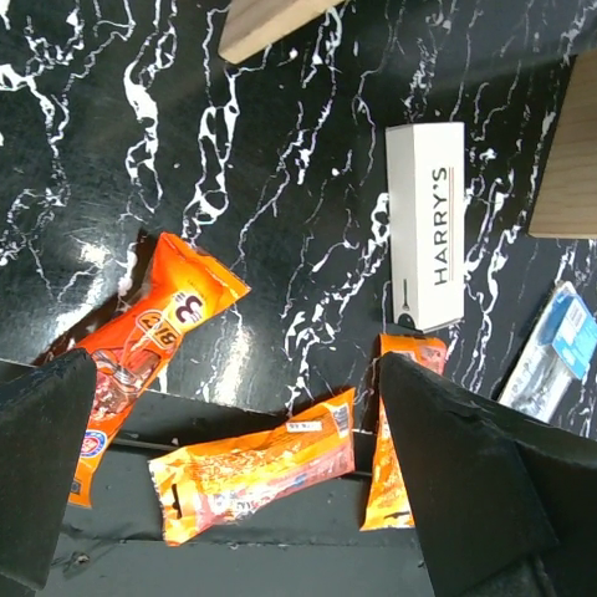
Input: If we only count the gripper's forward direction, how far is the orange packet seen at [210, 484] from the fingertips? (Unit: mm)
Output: 42 millimetres.
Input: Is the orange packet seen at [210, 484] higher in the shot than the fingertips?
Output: No.
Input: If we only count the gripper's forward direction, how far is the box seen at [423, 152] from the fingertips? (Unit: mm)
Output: 252 millimetres.
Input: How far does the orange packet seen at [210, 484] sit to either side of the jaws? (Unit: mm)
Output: Left by 24 millimetres.
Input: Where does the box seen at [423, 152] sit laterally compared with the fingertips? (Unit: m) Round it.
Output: Right by 0.14 metres.
